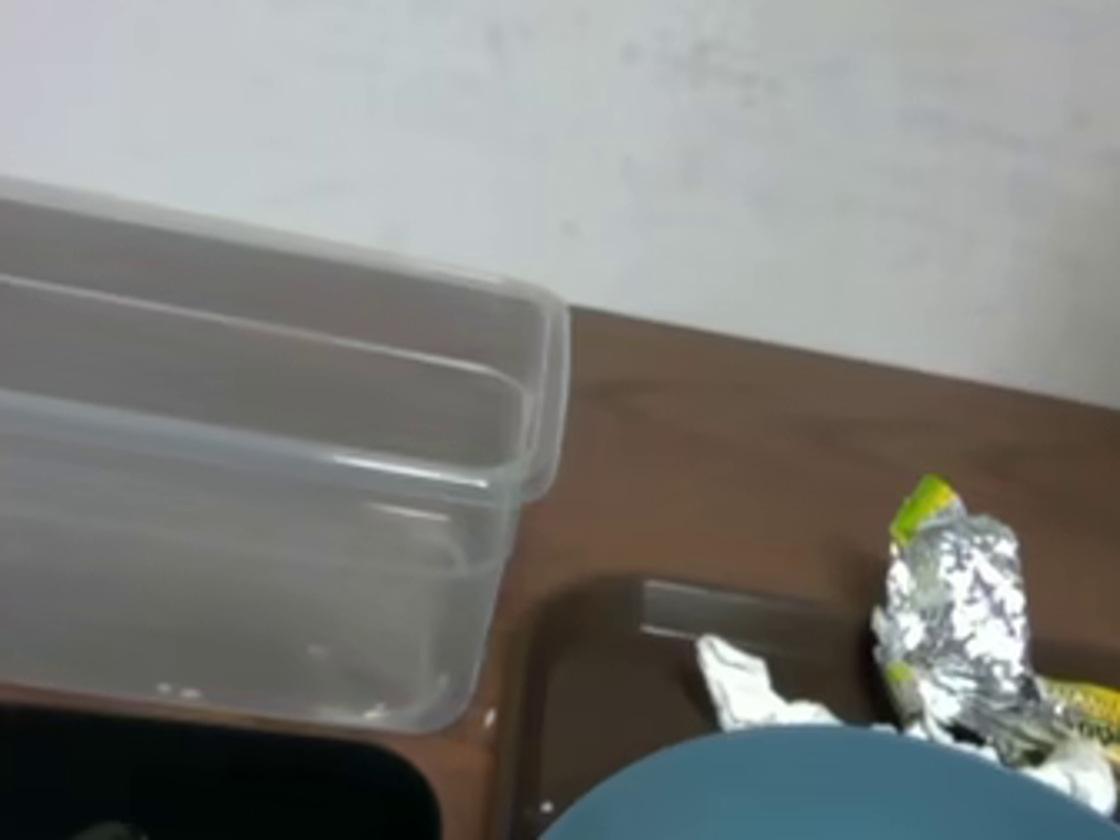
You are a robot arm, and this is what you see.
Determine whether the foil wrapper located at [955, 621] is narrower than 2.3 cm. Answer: No
